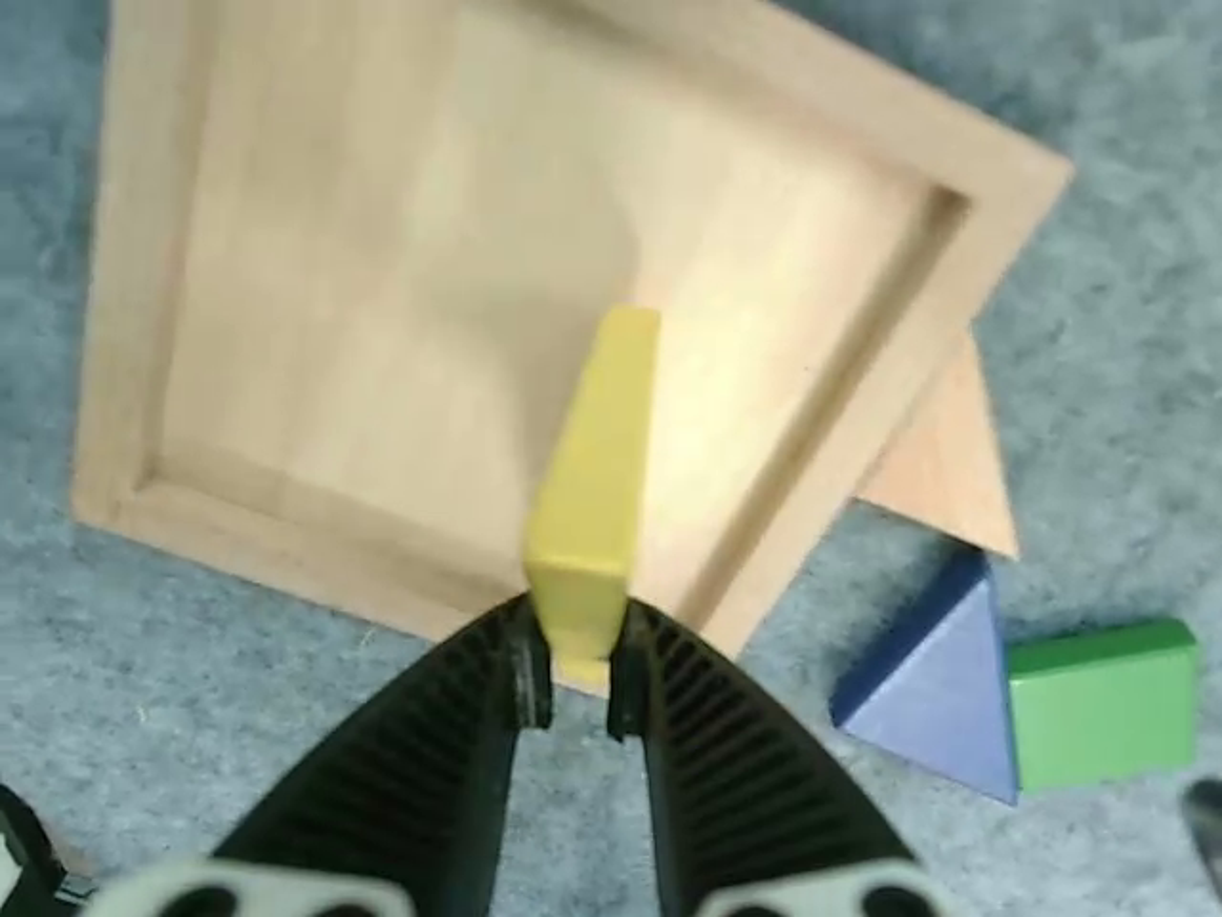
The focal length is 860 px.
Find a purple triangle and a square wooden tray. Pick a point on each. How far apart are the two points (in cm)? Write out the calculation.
Purple triangle: pixel (936, 679), depth ≈ 16.8 cm
Square wooden tray: pixel (344, 249), depth ≈ 13.2 cm
Gap in the image plane ≈ 12.8 cm
Depth gap = 16.8 - 13.2 = 3.6 cm
Distance = sqrt(gap in the image plane^2 + depth gap^2) = sqrt(12.8^2 + 3.6^2) = 13.3 cm
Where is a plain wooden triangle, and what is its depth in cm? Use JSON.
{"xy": [955, 467], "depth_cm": 14.2}
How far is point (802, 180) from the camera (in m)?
0.127
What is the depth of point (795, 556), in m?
0.153
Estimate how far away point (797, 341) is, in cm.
14.0
